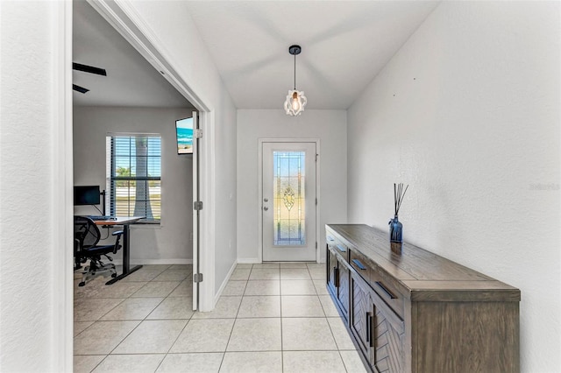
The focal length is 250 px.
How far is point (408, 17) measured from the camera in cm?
189

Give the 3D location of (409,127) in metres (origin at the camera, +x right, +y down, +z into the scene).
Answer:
(1.11, -0.51, 2.15)

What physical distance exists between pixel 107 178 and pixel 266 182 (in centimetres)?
262

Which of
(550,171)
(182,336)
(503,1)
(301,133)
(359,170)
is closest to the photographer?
(550,171)

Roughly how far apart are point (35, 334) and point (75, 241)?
3.10 metres

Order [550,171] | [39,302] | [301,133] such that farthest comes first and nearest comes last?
[301,133] → [550,171] → [39,302]

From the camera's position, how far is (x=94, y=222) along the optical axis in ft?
10.4

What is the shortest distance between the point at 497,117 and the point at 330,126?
298cm

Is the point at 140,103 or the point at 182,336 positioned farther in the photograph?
the point at 140,103

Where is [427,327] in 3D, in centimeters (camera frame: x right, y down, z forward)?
(64, 62, 110)

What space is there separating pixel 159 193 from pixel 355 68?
137 inches

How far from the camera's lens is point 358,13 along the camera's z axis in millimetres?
1861

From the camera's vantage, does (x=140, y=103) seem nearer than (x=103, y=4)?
No

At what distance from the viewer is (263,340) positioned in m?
2.05

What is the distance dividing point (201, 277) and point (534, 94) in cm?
273

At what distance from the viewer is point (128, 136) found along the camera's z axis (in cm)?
413

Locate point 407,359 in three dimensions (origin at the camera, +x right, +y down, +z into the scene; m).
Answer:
(0.57, 0.78, 1.12)

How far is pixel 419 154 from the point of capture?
6.59 feet

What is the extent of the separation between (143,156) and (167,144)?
0.47 metres

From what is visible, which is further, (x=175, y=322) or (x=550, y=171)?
(x=175, y=322)

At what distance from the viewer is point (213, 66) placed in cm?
261

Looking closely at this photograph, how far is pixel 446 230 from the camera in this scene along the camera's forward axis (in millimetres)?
1666

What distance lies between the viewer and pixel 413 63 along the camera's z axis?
2086 millimetres
